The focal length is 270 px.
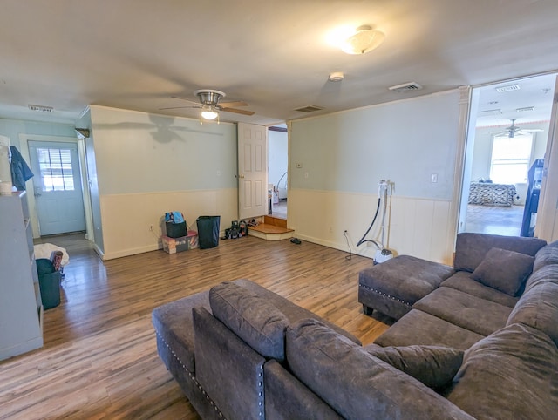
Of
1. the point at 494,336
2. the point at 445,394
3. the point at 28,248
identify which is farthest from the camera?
the point at 28,248

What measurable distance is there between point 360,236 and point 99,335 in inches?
147

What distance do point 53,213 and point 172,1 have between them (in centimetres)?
600

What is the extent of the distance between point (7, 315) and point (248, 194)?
14.2ft

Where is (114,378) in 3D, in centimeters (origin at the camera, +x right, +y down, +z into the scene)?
(-117, 120, 193)

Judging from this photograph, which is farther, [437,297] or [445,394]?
[437,297]

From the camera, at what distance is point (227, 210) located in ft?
19.3

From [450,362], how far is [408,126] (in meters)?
3.55

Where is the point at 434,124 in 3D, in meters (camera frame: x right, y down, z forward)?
(2.07, -1.14, 3.60)

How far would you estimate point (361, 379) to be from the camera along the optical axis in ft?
2.71

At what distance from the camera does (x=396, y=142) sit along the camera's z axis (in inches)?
158

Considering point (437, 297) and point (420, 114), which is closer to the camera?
point (437, 297)

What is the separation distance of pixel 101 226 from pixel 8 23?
124 inches

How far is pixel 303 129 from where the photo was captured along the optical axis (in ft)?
17.2

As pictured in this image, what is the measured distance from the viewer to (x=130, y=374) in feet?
6.46

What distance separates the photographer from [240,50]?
7.43ft

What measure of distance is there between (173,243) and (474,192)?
31.1 feet

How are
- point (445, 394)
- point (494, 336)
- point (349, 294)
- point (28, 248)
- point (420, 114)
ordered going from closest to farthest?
point (445, 394) → point (494, 336) → point (28, 248) → point (349, 294) → point (420, 114)

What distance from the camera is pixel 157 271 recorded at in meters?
3.87

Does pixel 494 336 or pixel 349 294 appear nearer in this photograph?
pixel 494 336

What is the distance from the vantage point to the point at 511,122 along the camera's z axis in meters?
7.76

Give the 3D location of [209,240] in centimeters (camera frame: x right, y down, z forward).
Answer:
(-126, 55, 493)

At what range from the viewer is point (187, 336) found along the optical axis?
5.28 feet
